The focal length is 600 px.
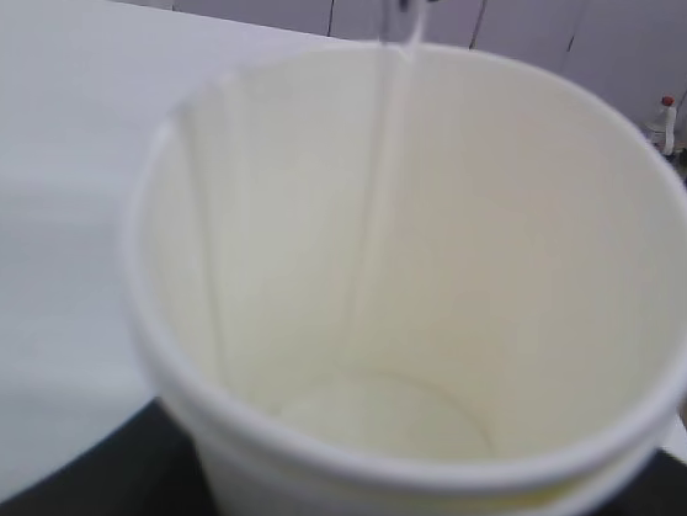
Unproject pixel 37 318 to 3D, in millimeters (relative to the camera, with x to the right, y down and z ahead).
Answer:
(-104, 20, 213)

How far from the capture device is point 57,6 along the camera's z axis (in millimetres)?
393

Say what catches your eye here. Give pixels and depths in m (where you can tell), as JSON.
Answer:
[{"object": "stream", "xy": [390, 113]}, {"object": "cup", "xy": [421, 287], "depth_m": 0.135}]

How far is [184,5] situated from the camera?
1125 millimetres

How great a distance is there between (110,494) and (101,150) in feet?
0.822

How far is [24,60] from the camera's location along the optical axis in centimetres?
33.7

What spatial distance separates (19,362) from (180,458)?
0.487ft

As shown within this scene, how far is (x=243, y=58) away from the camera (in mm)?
385

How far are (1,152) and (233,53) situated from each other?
164 mm

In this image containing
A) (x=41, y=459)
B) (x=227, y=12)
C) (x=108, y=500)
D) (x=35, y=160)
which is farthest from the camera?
(x=227, y=12)

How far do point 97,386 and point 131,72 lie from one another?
21.6 cm

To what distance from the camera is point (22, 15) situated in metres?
0.376

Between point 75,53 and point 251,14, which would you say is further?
point 251,14

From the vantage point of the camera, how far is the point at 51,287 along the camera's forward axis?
0.731 ft

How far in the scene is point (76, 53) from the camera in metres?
0.353

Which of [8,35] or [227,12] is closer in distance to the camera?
[8,35]

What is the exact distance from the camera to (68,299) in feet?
0.723

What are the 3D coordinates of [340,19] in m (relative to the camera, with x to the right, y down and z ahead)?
(-0.006, -0.471, 1.176)
